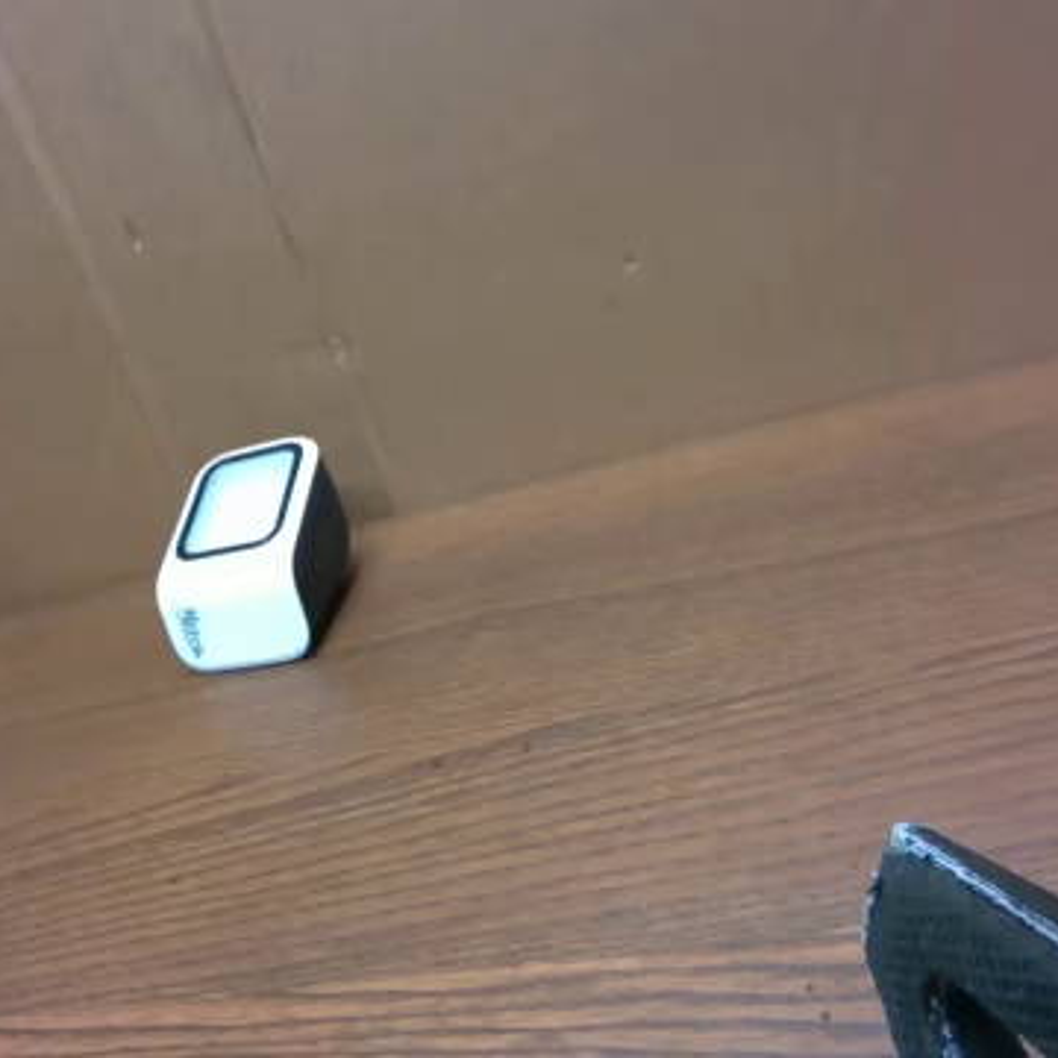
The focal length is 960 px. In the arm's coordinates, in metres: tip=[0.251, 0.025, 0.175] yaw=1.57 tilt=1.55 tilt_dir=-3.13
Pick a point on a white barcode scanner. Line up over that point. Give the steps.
White barcode scanner: at (251, 577)
Where the gripper would land: below the image
Offset right in the image ≈ -0.138 m
Offset up in the image ≈ 0.380 m
Image right, in the arm's axes = (cos(yaw), sin(yaw)) = (cos(1.57), sin(1.57)) = (0.001, 1.000)
Image up, in the arm's axes = (-sin(yaw), cos(yaw)) = (-1.000, 0.001)
Move = offset right × image right + offset up × image up = -0.138 × (0.001, 1.000) + 0.380 × (-1.000, 0.001) = (-0.380, -0.138) m
Goal = tip + move = (0.251, 0.025) + (-0.380, -0.138) = (-0.129, -0.113) m
Distance to move = √((-0.380)² + (-0.138)²) = 0.404 m
Lined up before moving (within 0.02 m)? 0.404 ≥ 0.02, so no
